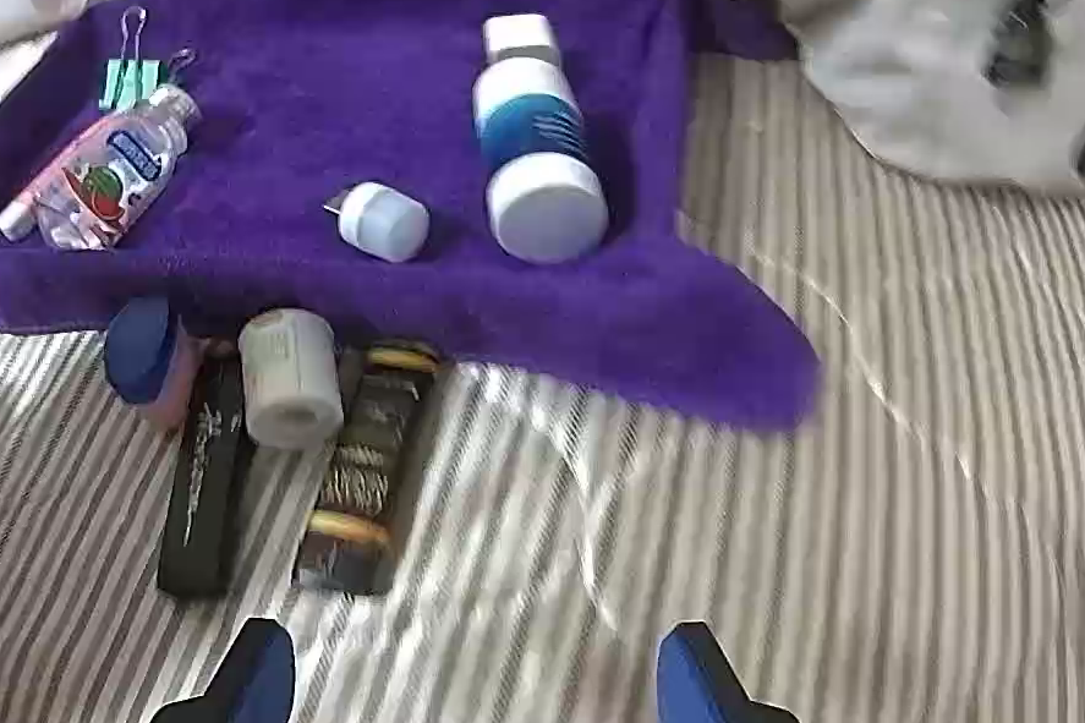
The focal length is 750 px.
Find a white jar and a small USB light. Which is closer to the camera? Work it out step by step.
White jar: pixel (285, 378), depth: about 20.5 cm
Small USB light: pixel (383, 219), depth: about 23.6 cm
Compare the depths: 20.5 < 23.6
Closer: white jar
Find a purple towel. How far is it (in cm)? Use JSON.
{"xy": [340, 100], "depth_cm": 30.7}
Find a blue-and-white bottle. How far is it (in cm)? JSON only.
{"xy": [538, 149], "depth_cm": 22.4}
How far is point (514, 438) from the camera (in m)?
0.22
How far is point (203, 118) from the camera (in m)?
0.32
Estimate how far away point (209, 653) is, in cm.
19.5
